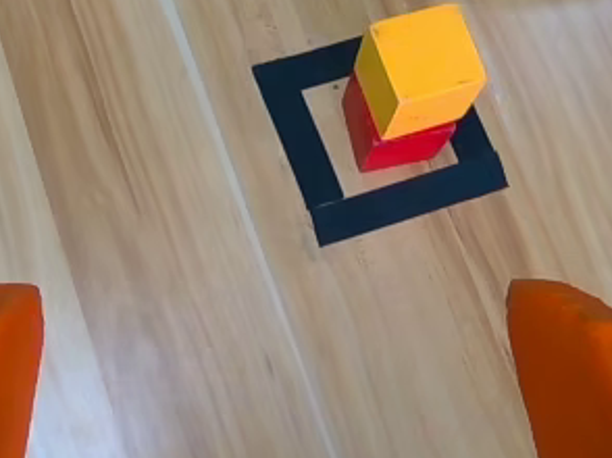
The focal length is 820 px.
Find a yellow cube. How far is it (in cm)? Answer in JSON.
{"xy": [419, 61], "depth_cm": 34.0}
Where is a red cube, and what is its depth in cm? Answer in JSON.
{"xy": [409, 148], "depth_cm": 39.1}
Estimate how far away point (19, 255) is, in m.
0.395
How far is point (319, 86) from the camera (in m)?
0.422
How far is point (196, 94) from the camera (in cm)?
41.8
